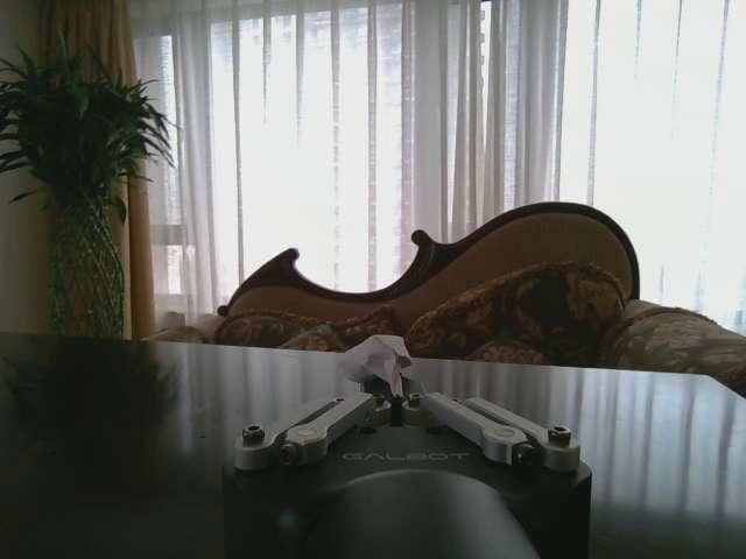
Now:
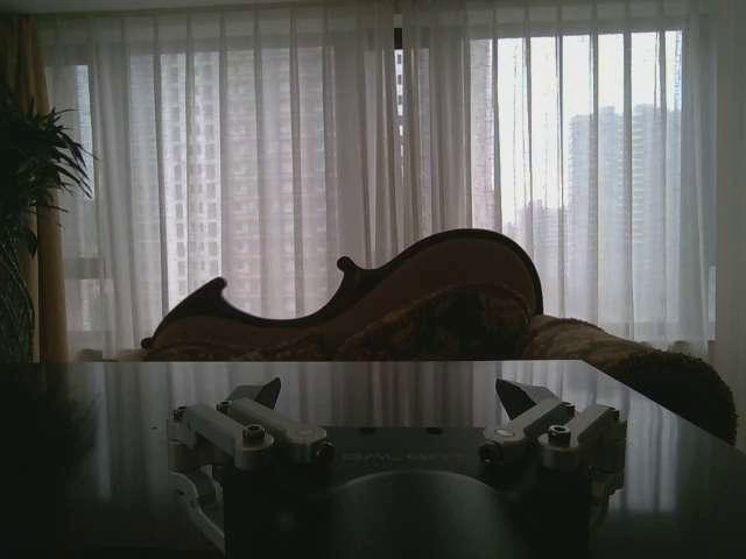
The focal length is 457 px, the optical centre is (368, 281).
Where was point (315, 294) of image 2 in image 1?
[388, 266]
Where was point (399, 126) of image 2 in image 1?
[482, 88]
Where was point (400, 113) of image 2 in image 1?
[483, 74]
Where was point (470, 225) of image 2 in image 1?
[558, 198]
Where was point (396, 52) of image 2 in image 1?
[482, 7]
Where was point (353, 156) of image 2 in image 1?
[432, 122]
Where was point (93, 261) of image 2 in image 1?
[177, 228]
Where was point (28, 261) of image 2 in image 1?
[119, 228]
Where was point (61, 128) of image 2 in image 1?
[146, 99]
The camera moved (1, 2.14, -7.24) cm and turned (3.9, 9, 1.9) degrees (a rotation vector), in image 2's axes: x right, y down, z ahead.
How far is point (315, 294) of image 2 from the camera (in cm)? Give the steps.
Match in image 1: (388, 266)
Lens distortion: small
Corrected for the turn = (388, 266) rotated by (-3.9, -9, -1.9) degrees = (316, 298)
Shift in y = 298 - 294 = 4 px, too small to triangulate
Estimated depth: about 248.3 cm
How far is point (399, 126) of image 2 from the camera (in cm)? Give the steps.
Match in image 1: (482, 88)
Lens distortion: small
Corrected for the turn = (482, 88) rotated by (-3.9, -9, -1.9) degrees = (401, 126)
Shift in x = 401 - 399 = 2 px, too small to triangulate
Estimated depth: about 244.8 cm
